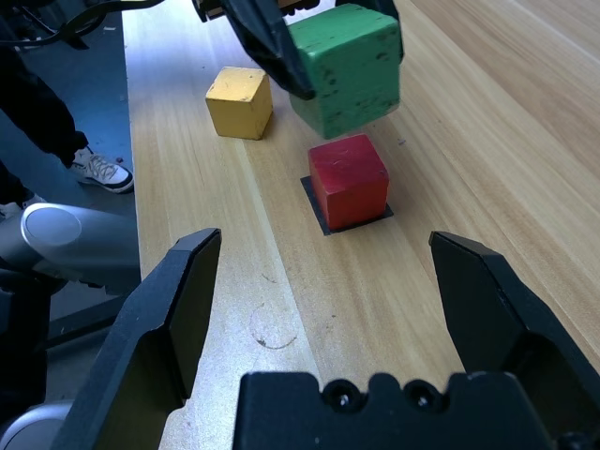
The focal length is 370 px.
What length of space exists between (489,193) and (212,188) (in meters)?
0.20

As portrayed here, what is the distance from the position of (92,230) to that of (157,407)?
1.323 ft

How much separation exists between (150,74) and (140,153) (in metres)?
0.12

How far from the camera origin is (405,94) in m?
0.32

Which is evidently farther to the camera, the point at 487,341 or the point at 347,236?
the point at 347,236

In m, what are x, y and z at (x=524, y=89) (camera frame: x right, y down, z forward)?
(0.189, -0.111, 0.301)

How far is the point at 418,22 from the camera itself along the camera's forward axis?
37.5 cm

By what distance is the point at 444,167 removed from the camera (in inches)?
10.51

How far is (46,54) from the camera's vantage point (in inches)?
78.02

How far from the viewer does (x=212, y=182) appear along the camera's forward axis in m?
0.29

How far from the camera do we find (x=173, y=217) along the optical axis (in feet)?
0.90

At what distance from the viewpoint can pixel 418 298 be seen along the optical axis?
21.5 cm

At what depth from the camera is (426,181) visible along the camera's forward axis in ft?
0.86

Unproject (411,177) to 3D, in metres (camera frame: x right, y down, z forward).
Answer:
(0.084, -0.034, 0.266)

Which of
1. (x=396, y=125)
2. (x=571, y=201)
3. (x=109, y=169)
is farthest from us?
(x=109, y=169)

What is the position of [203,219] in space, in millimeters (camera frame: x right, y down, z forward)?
(-66, -3, 269)

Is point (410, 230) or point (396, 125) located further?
point (396, 125)

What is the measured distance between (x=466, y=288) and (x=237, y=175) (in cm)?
21.4

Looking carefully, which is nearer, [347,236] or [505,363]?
[505,363]

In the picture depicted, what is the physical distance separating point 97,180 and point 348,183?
4.371ft

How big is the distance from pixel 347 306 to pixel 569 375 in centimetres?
15.0

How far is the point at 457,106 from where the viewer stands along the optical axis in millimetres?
300

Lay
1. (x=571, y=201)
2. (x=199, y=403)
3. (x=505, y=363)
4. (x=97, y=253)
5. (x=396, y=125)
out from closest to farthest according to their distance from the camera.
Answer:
(x=505, y=363)
(x=199, y=403)
(x=571, y=201)
(x=396, y=125)
(x=97, y=253)
